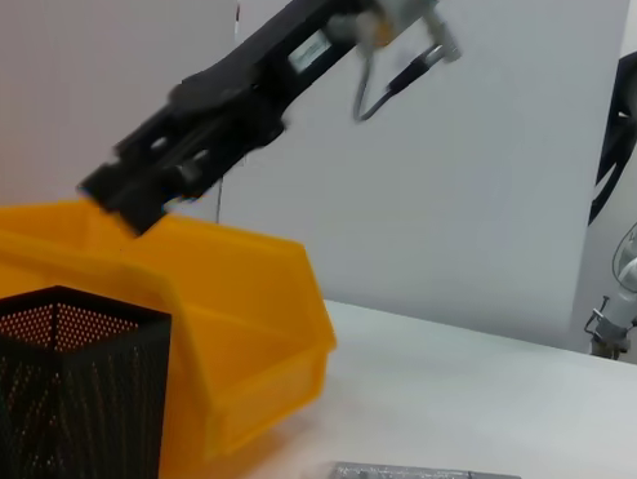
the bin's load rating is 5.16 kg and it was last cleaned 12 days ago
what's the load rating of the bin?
5.16 kg
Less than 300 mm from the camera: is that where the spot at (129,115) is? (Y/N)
N
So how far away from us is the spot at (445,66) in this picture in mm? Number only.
807
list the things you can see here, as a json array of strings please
["robot gripper", "yellow-orange bin", "black mesh holder", "white table", "grey panel", "silvery object", "cable", "equipment at the right edge"]
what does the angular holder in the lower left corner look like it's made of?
perforated metal mesh
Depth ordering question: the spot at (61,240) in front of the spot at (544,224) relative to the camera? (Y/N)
Y
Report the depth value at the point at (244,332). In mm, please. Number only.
536
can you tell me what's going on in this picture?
a black robot gripper reaches in from the top over a white table, near a yellow-orange plastic bin and a black mesh holder on the left. there's a plain pale grey panel behind, and part of some other equipment shows at the right edge. a silvery object is just peeking in at the bottom.
